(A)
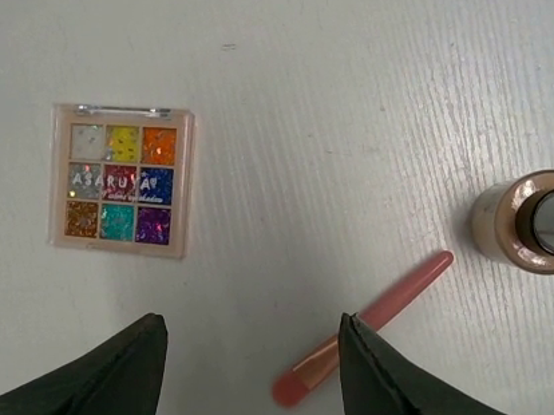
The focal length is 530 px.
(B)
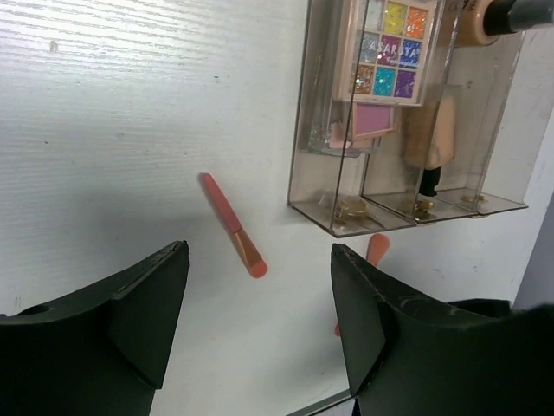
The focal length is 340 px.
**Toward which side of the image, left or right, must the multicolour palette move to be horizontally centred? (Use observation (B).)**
left

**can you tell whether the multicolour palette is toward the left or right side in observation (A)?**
left

